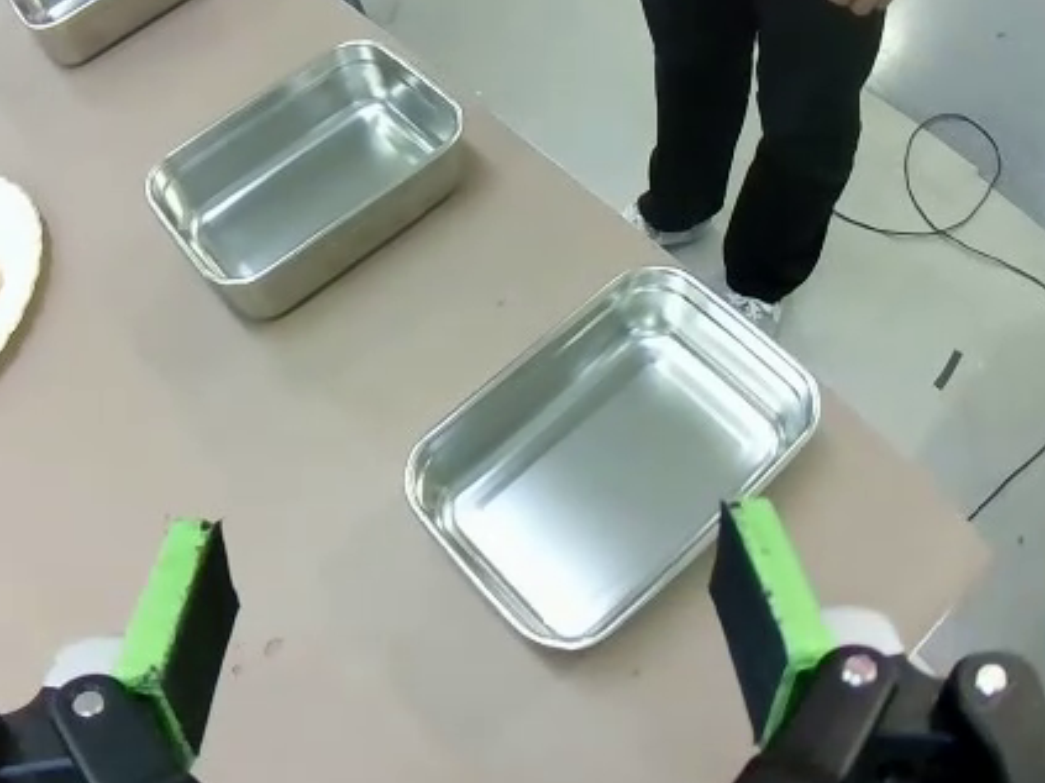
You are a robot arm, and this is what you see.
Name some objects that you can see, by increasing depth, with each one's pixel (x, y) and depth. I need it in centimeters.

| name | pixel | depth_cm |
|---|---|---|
| metal tray | [589, 473] | 44.9 |
| metal tray | [292, 188] | 58.7 |

